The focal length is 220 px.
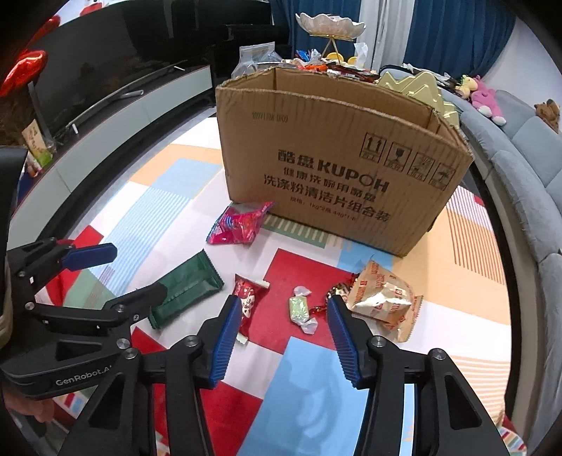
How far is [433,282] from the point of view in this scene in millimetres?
217

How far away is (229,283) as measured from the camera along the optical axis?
214 millimetres

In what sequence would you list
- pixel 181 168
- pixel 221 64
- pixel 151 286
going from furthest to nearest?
pixel 221 64 > pixel 181 168 > pixel 151 286

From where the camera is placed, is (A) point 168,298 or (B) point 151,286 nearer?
(B) point 151,286

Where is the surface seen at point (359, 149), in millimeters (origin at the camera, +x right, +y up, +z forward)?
(59, 73, 153)

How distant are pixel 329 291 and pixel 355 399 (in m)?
0.109

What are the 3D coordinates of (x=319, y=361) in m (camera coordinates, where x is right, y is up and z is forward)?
(0.031, -0.108, 0.172)

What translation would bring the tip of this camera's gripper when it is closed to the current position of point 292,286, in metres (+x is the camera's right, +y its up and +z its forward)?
(0.007, -0.009, 0.085)

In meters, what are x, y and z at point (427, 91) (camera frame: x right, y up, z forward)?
(0.242, 0.255, 0.238)

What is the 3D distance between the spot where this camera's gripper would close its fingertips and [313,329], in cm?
7.6

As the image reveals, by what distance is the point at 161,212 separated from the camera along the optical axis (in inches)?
10.62

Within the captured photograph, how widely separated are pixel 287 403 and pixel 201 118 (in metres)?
1.735

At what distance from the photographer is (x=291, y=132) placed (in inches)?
6.45

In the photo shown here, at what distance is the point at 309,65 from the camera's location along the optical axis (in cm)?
38.6

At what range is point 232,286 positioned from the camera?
8.37 inches

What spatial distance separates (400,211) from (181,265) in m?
0.229

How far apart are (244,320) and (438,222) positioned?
1.007ft

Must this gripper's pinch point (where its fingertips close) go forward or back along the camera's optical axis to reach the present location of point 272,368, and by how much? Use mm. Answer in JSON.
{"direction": "forward", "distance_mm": 39}

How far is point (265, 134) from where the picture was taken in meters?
0.174

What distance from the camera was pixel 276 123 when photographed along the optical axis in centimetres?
16.2

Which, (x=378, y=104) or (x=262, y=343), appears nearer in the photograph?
(x=262, y=343)

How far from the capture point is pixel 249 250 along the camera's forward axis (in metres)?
0.237

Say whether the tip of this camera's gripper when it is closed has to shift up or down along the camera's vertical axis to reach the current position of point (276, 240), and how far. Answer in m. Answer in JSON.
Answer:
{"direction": "up", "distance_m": 0.038}

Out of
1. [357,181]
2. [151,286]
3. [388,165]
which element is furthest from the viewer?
[357,181]

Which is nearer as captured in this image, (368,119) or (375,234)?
(368,119)

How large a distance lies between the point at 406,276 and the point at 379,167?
0.447 feet

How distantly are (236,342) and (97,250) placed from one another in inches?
5.93
